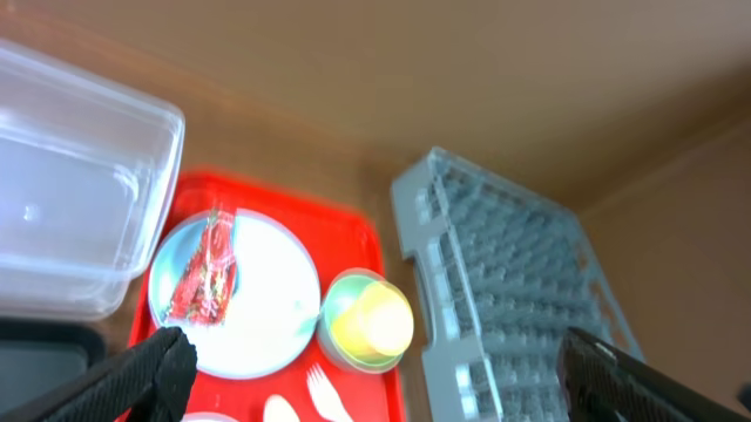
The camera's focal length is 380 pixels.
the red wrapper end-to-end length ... 12.7 centimeters
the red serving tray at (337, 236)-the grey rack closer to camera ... the red serving tray
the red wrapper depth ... 38.4 centimeters
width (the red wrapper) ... 4.9 centimeters
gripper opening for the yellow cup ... 8.9 centimeters
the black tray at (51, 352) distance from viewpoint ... 30.4 centimeters
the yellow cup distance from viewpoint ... 40.7 centimeters
